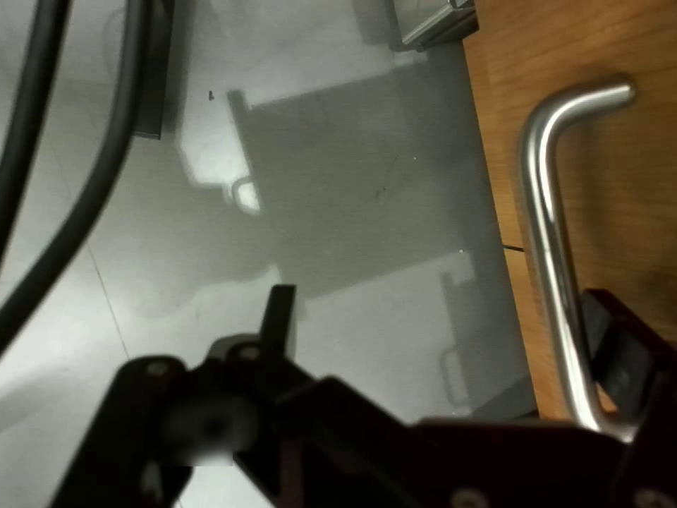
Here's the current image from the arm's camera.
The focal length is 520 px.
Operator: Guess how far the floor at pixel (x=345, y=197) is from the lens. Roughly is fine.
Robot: 96 cm.
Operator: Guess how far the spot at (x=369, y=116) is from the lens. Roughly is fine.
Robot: 94 cm.
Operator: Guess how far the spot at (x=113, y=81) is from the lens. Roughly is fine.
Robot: 85 cm.
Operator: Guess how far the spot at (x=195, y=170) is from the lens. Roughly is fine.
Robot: 90 cm.
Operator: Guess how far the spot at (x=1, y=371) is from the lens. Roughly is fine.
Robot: 87 cm.
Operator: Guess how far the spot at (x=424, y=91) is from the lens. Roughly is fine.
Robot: 96 cm.
